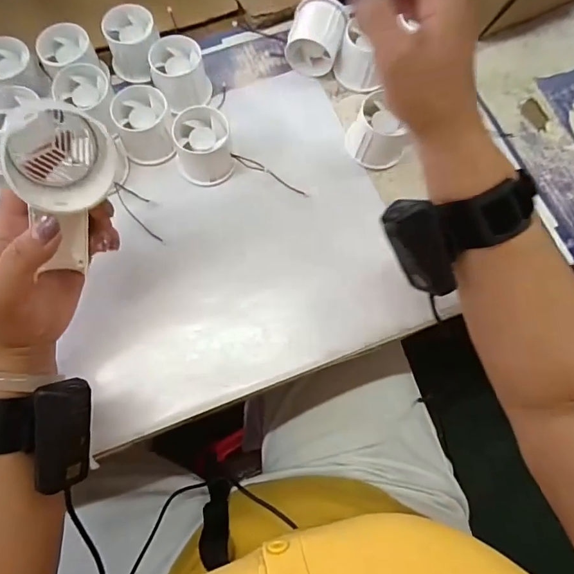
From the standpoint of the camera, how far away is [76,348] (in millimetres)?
351

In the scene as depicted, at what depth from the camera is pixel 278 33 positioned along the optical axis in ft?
1.487

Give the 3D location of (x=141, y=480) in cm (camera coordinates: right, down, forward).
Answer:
(-17.4, 22.8, 50.6)

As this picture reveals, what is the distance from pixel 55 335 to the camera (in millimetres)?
302

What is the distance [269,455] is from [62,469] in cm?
29.9

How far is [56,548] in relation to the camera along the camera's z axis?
31.5cm

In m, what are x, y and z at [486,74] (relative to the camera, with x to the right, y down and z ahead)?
(0.212, -0.228, 0.459)

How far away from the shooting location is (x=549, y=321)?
12.13 inches

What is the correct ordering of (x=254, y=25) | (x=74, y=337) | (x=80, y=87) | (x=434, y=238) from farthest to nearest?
(x=254, y=25)
(x=80, y=87)
(x=74, y=337)
(x=434, y=238)

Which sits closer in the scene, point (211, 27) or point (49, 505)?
point (49, 505)

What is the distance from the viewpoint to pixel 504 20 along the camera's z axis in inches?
18.12

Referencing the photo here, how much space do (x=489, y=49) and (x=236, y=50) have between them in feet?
0.909

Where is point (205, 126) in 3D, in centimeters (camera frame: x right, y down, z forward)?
(-7.6, -14.8, 38.0)

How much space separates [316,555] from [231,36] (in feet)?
1.575

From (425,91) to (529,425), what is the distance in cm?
24.3

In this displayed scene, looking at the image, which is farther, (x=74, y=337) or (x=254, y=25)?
(x=254, y=25)

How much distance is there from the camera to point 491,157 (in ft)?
0.890

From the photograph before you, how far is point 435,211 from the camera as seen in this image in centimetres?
28.2

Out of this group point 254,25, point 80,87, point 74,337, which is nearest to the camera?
point 74,337

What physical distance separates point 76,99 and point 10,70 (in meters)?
0.079

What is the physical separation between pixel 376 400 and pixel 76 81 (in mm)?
471

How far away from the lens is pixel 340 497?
0.413 meters

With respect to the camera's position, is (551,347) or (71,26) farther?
(71,26)
